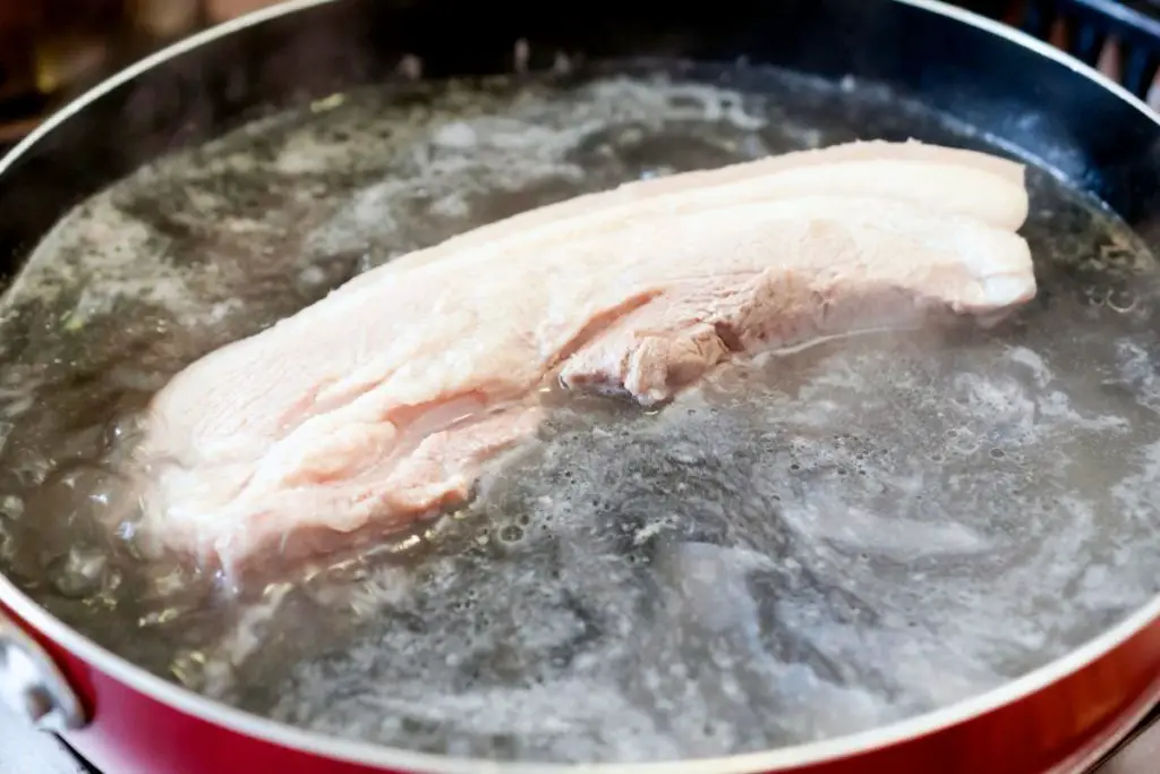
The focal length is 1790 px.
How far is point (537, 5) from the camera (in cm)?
48.1
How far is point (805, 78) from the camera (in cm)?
48.5
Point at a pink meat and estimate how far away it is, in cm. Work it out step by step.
Pixel: (574, 324)
Opposite edges: (150, 477), (1020, 171)
Size in the image = √((1020 - 150)² + (477 - 171)²) = 922 px
Actual size ≈ 19.5 cm
Depth = focal length · actual size / size in the image = 1790 · 19.5 / 922 = 37.9 cm
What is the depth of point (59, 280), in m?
0.405
